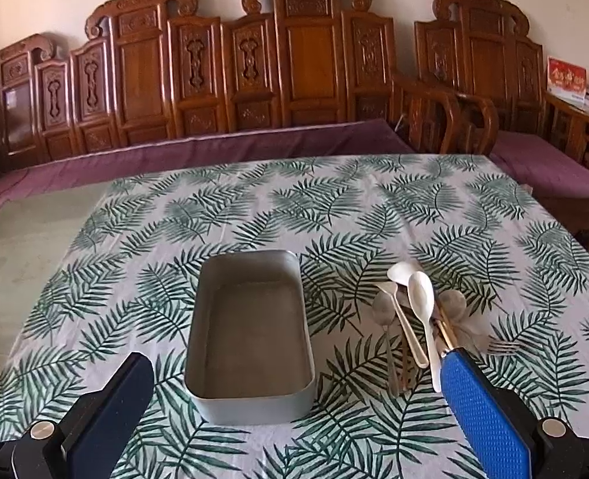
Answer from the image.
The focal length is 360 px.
The point at [536, 233] and the point at [268, 132]: which is further from the camera?
Answer: The point at [268, 132].
Camera-wise, the point at [186, 243] or the point at [425, 430], which is closer?
Answer: The point at [425, 430].
In this image, is the point at [399, 232] over 30 cm away from the camera?
Answer: Yep.
Which of the point at [512, 106] and the point at [157, 226] is at the greater distance from the camera?
Answer: The point at [512, 106].
What's the 3D distance the point at [186, 243] to the point at [399, 232]?
Answer: Roughly 35.2 cm.
